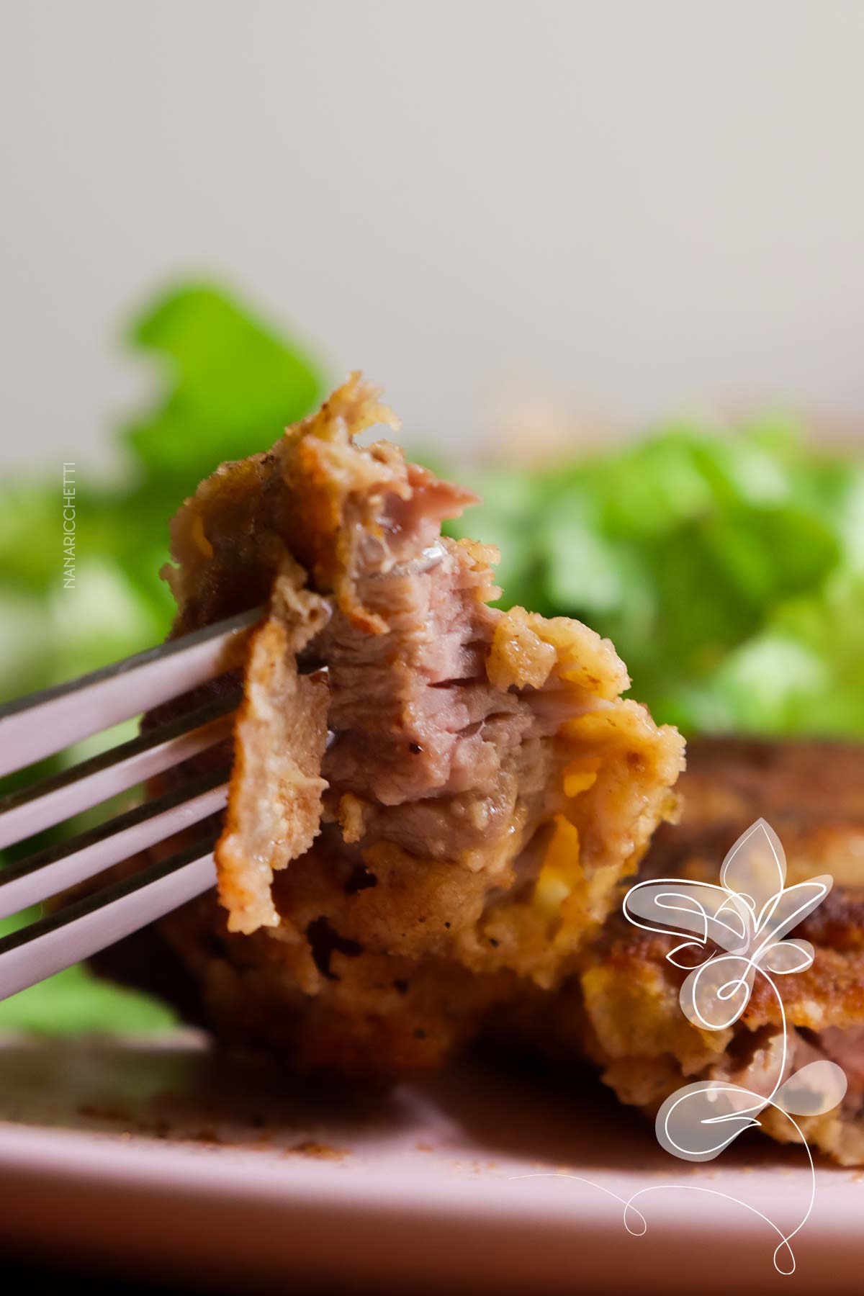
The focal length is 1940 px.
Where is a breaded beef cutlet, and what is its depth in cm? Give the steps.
Pixel: (393, 764)
Endpoints: (346, 385), (434, 1064)
Apparent size = √((434 - 346)² + (1064 - 385)²) = 685 px
Real size ≈ 5.0 cm
Distance from the camera = focal length · real size / apparent size = 1940 · 5.0 / 685 = 14.2 cm
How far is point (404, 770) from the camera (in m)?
0.139
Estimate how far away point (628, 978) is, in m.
0.148
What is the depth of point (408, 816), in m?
0.142
